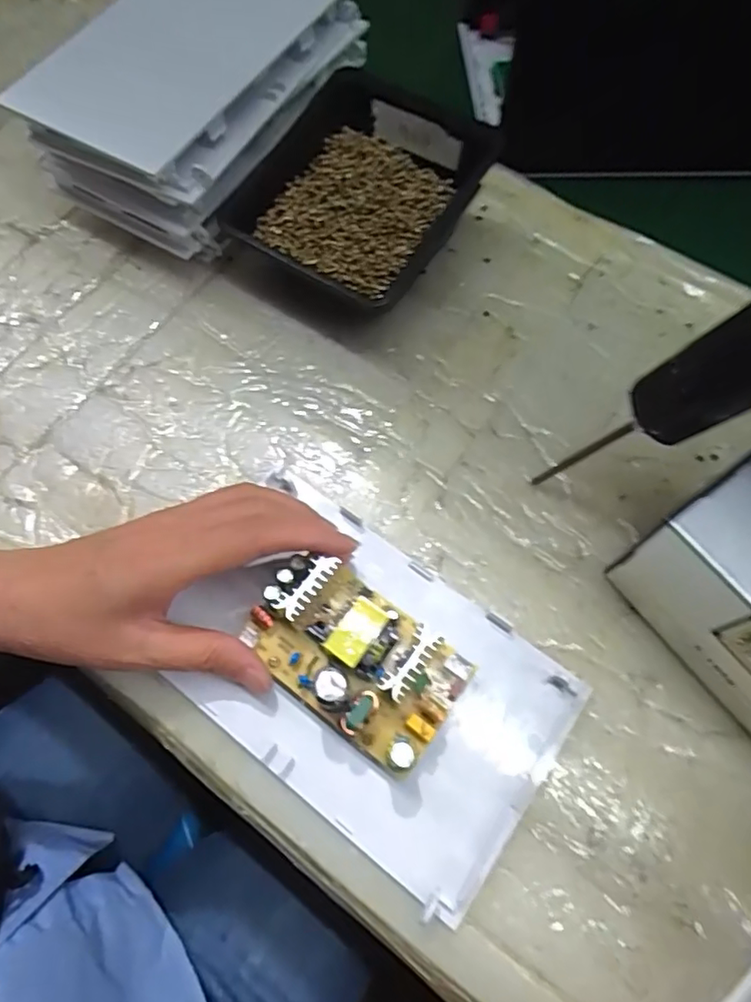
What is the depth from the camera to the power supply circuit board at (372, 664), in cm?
26.6
